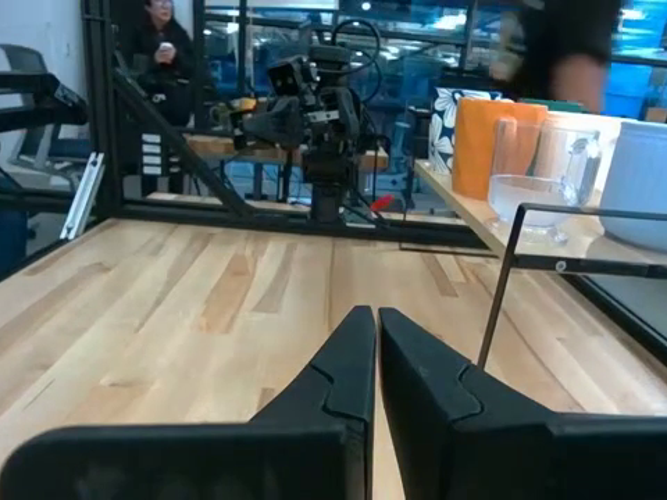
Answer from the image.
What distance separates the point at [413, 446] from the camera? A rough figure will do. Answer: around 8 centimetres
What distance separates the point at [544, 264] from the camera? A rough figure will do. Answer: around 31 centimetres
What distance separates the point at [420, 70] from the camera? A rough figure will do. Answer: around 412 centimetres
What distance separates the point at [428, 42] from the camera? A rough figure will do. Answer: around 405 centimetres
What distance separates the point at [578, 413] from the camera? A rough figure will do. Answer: around 37 centimetres
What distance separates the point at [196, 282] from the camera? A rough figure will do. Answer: around 55 centimetres
